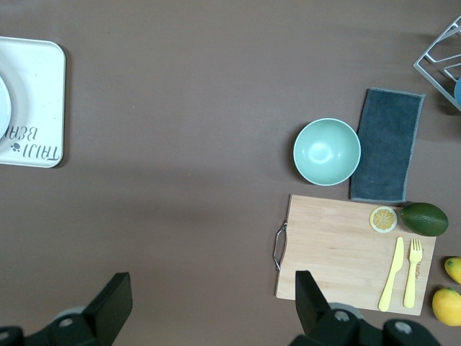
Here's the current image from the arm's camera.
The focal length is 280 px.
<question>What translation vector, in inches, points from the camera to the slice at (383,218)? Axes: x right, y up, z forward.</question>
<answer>(12.9, -3.8, 23.6)</answer>
